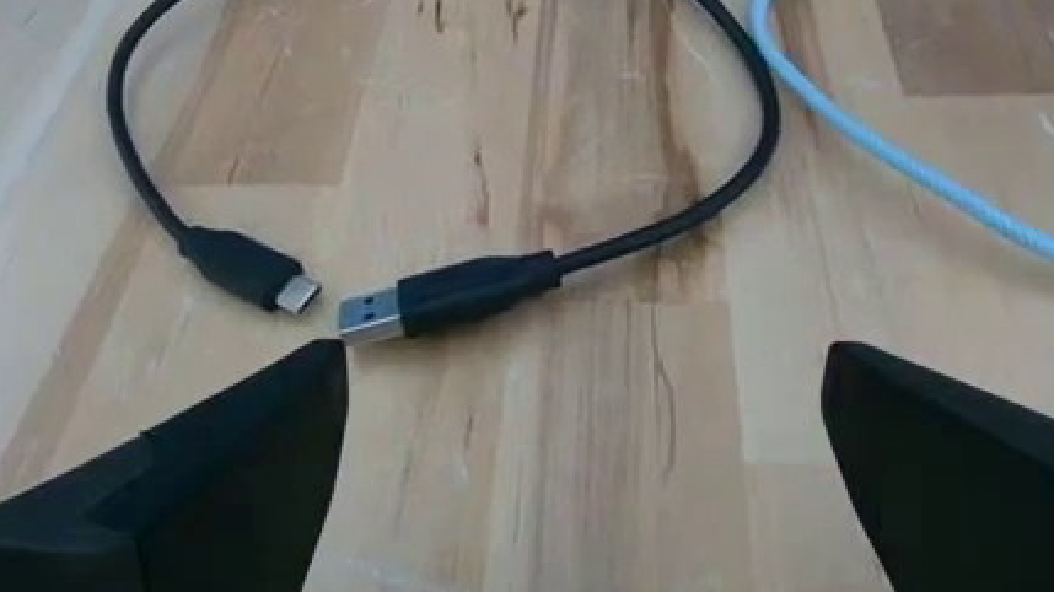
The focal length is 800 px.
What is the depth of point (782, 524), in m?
0.134
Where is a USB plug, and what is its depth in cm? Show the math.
Location: (448, 298)
Edges: (340, 324), (559, 269)
Apparent size = √((559 - 340)² + (324 - 269)²) = 226 px
True size ≈ 4.5 cm
Depth = focal length · true size / apparent size = 800 · 4.5 / 226 = 15.9 cm
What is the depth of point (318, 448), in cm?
9.3
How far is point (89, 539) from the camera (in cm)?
5.6
